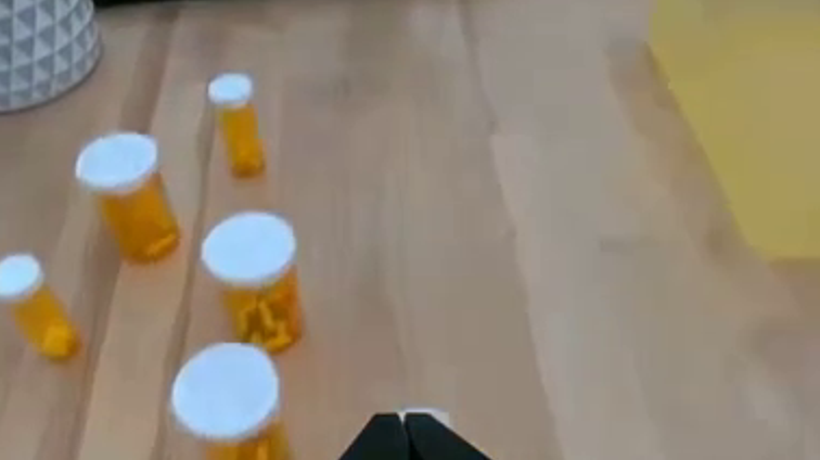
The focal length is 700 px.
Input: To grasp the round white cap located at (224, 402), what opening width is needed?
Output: 4.4 cm
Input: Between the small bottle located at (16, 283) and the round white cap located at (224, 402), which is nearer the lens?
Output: The round white cap
